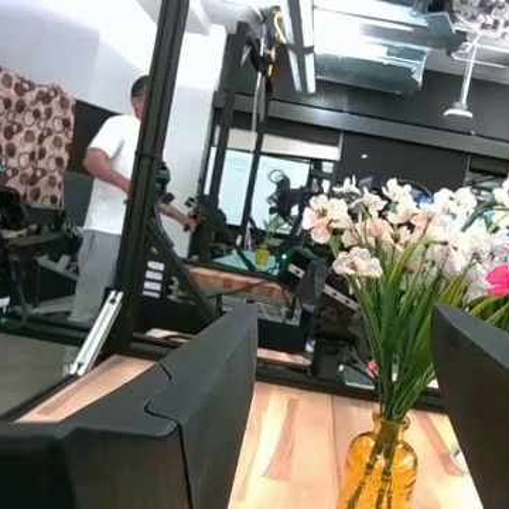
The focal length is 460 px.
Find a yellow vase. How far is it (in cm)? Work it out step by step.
Location: (381, 458)
Edge pixels: (347, 458), (416, 472)
Apparent size = sqrt((416 - 347)^2 + (472 - 458)^2) = 70 px
Real size ≈ 6.0 cm
Distance from the camera = focal length * real size / apparent size = 460 * 6.0 / 70 = 39.4 cm
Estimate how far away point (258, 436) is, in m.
0.59
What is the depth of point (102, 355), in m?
0.76
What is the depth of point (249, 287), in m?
1.83
